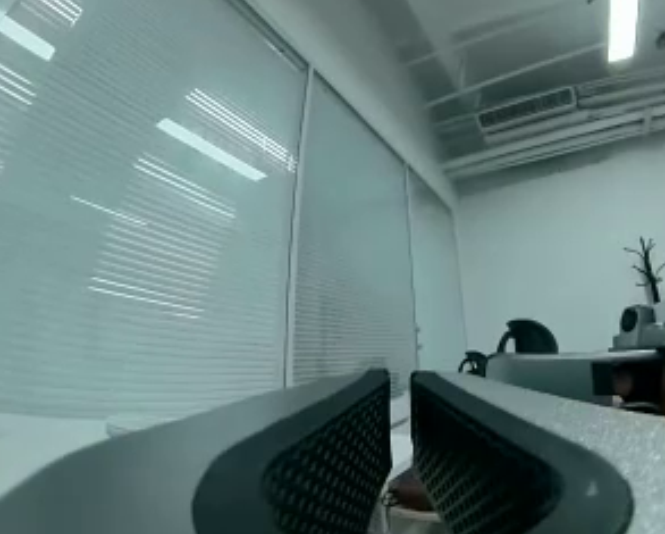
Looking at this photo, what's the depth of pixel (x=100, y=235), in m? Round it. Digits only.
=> 0.79
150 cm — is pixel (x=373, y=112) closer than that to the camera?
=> no
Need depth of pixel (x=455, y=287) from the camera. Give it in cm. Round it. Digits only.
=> 293
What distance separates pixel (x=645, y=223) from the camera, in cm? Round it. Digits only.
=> 229
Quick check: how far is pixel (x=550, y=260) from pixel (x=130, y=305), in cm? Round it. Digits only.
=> 316
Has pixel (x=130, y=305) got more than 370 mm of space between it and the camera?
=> yes
